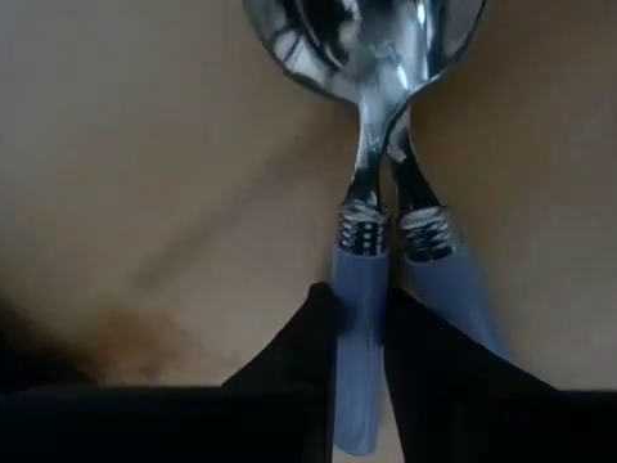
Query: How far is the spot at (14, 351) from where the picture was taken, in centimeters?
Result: 14.9
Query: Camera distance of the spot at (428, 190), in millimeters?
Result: 83
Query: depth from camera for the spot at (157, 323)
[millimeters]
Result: 132
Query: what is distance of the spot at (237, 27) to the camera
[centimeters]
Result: 8.2
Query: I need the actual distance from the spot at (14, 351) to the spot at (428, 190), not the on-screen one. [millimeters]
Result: 152
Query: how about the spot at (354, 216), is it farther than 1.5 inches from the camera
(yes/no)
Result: yes
